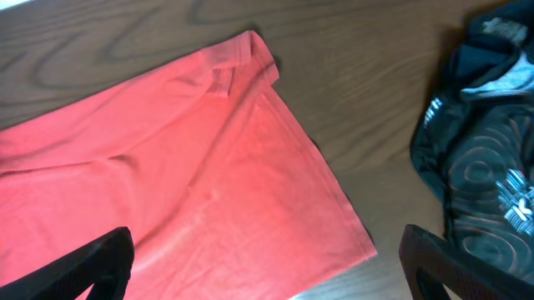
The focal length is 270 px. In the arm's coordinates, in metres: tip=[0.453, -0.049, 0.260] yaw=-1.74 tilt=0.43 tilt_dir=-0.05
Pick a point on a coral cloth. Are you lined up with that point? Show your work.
Coral cloth: at (178, 157)
Going straight down, the gripper lands at: (276, 175)
Offset right in the picture: about -0.134 m
Offset up in the picture: about 0.022 m
Picture right, in the arm's axes = (cos(yaw), sin(yaw)) = (cos(-1.74), sin(-1.74)) = (-0.168, -0.986)
Picture up, in the arm's axes = (-sin(yaw), cos(yaw)) = (0.986, -0.168)
Move = offset right * picture right + offset up * picture up = -0.134 * (-0.168, -0.986) + 0.022 * (0.986, -0.168) = (0.044, 0.128) m
Target = tip + move = (0.453, -0.049) + (0.044, 0.128) = (0.497, 0.079) m
Length of the move = sqrt(0.044^2 + 0.128^2) = 0.135 m
Lined up (within 0.02 m)? 0.135 >= 0.02, so no
